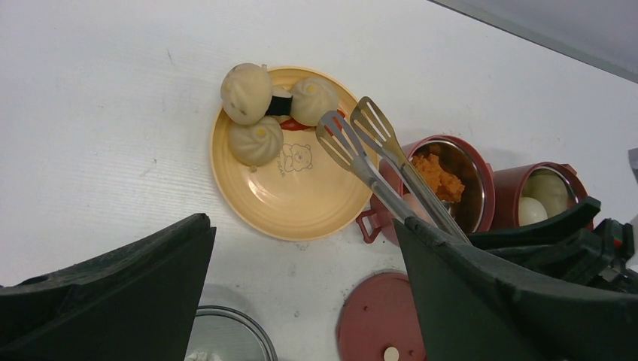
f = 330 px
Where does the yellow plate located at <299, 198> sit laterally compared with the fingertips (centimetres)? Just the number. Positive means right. -1.7
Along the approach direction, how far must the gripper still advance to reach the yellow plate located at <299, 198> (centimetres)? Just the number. 14.9
